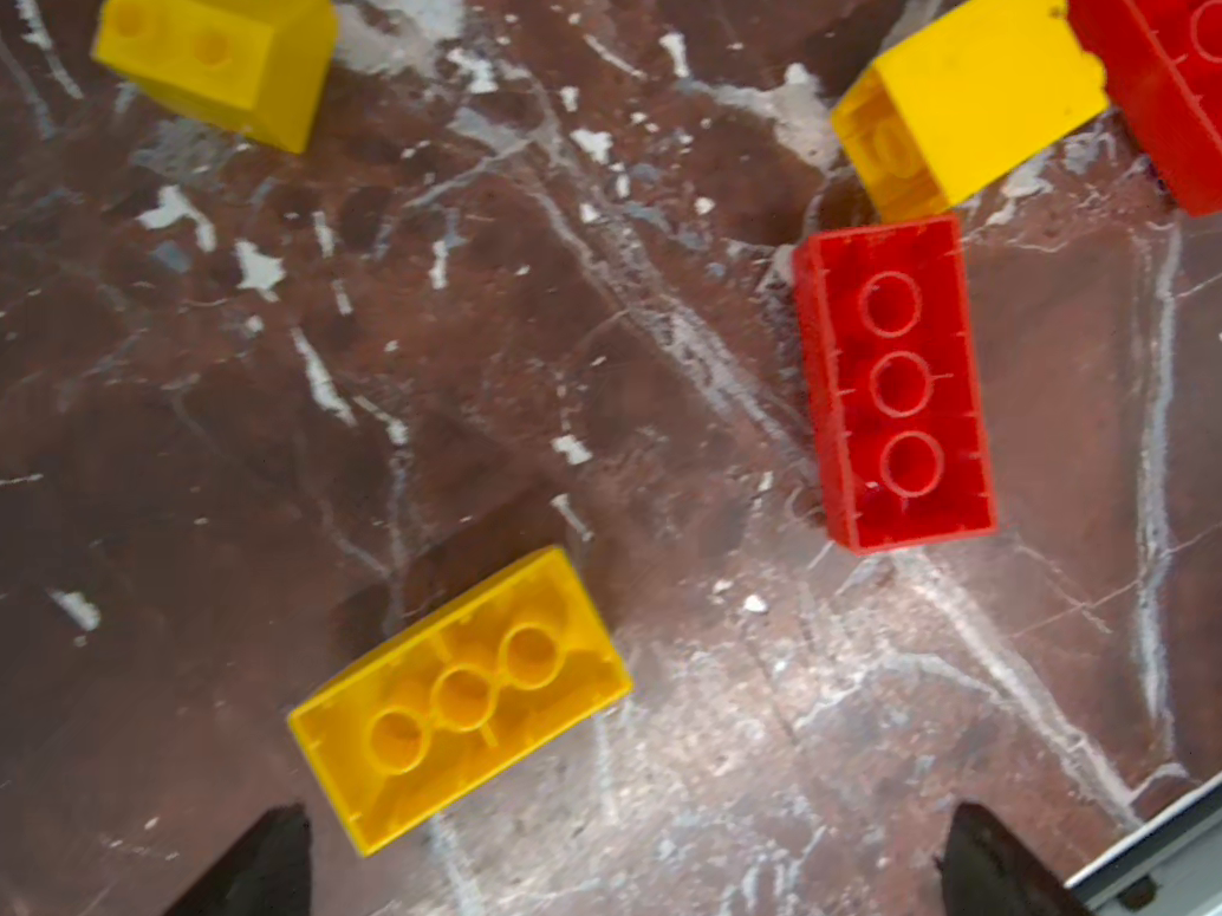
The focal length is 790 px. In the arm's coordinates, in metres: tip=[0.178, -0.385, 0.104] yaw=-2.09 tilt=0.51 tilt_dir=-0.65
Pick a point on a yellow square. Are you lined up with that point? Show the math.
Yellow square: pixel (968, 90)
Where the gripper would land: (597, 674)
Error right in the image: about 0.074 m
Error up in the image: about 0.112 m
Image right, in the arm's axes = (cos(yaw), sin(yaw)) = (cos(-2.09), sin(-2.09)) = (-0.496, -0.868)
Image up, in the arm's axes = (-sin(yaw), cos(yaw)) = (0.868, -0.496)
Move = error right * image right + error up * image up = 0.074 * (-0.496, -0.868) + 0.112 * (0.868, -0.496) = (0.061, -0.120) m
Target = tip + move = (0.178, -0.385) + (0.061, -0.120) = (0.239, -0.505) m
Distance to move = sqrt(0.061^2 + (-0.120)^2) = 0.135 m
Lined up (within 0.02 m)? 0.135 >= 0.02, so no
